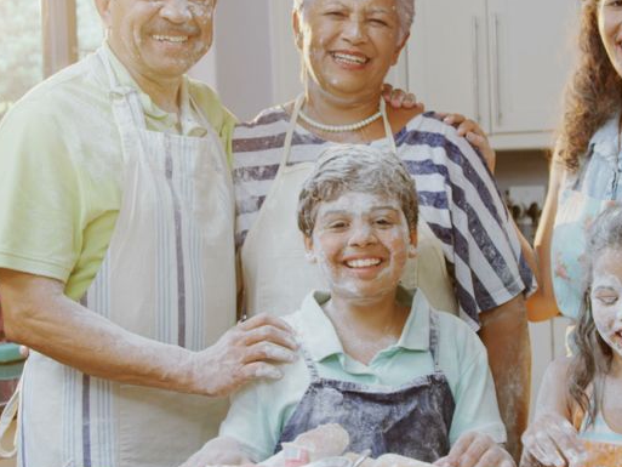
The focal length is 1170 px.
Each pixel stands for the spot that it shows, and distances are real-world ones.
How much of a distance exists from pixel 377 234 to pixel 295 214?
23 cm

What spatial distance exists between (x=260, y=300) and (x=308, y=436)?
32 cm

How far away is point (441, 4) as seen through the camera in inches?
141

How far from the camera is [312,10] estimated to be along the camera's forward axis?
1.72 meters

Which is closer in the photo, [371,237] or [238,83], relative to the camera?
[371,237]

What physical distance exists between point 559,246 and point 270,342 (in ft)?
1.61

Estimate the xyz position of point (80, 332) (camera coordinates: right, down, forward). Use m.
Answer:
(-0.31, 0.13, 1.59)

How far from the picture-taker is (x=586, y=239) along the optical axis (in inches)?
65.0

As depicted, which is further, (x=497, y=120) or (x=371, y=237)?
(x=497, y=120)

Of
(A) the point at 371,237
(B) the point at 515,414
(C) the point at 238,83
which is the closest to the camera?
(A) the point at 371,237

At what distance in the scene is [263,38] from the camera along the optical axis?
11.8 feet

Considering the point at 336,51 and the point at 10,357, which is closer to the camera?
the point at 336,51

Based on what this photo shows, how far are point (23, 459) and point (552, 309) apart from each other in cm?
87

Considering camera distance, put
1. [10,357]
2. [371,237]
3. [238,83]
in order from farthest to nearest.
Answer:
[238,83] > [10,357] > [371,237]

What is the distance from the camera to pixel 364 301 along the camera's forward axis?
1.55m

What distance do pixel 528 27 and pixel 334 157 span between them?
6.82 ft

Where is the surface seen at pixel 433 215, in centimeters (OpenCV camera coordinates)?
(18, -3, 173)

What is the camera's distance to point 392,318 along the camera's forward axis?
158cm

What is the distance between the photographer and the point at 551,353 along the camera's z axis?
342 centimetres

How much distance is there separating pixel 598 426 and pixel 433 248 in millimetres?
346

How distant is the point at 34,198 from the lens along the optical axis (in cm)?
160

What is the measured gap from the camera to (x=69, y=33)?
3.27 m

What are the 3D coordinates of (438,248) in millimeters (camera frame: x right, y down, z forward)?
(188, 22, 1717)
